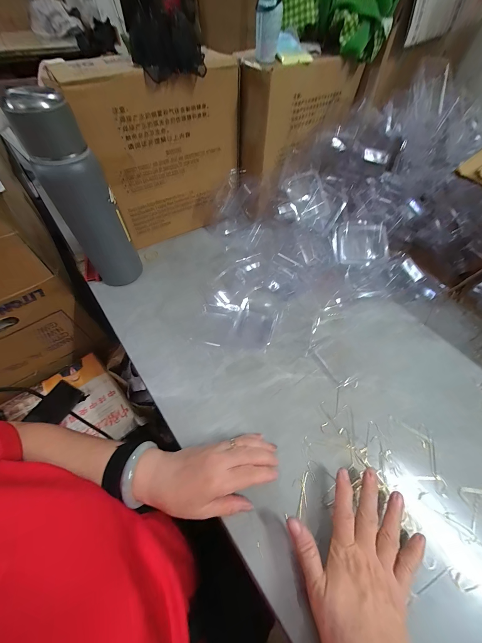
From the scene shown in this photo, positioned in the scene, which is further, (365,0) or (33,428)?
(365,0)

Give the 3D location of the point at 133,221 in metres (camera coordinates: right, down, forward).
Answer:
(-0.218, -0.203, 0.478)

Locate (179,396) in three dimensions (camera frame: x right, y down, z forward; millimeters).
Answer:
(-93, 113, 354)

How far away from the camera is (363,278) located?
47.2 centimetres

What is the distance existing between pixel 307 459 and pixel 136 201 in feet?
1.725

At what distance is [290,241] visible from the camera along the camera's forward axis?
0.495m

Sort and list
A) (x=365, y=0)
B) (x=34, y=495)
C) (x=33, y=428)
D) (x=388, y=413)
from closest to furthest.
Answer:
(x=34, y=495)
(x=33, y=428)
(x=388, y=413)
(x=365, y=0)

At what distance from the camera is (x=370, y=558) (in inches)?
9.39

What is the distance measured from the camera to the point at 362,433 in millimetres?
335

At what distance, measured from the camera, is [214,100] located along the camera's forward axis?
40.4cm

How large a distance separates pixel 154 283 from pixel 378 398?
1.484 ft

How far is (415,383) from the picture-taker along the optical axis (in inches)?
15.02

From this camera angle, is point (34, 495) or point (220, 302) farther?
point (220, 302)

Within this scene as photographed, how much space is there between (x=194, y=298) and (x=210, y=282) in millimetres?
49

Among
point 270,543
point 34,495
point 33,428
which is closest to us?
point 34,495

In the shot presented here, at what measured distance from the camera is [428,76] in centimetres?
41.6

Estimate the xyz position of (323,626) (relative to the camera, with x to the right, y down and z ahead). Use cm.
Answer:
(7.0, 26.2, 20.2)

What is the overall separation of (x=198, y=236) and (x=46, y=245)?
305 millimetres

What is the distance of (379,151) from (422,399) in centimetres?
51.6

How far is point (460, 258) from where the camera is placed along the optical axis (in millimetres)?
513

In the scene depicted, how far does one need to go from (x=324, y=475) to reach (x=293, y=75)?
62.2 cm

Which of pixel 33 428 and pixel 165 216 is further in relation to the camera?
pixel 165 216

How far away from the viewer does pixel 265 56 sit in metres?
0.396
